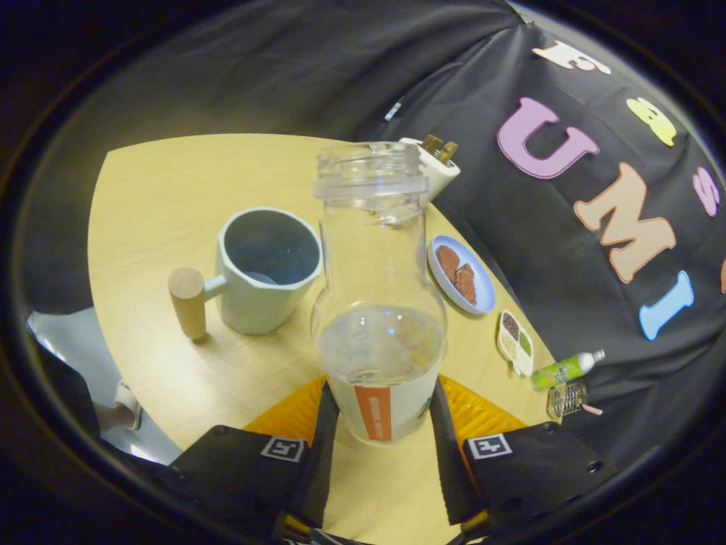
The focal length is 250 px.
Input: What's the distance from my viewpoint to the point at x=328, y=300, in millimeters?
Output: 96
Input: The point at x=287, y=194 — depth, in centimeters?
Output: 41
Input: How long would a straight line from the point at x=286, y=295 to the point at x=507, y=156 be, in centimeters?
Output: 84
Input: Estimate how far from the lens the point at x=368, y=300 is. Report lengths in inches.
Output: 3
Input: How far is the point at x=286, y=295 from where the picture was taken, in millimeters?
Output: 177
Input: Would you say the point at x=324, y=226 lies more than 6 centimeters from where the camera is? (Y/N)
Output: Y
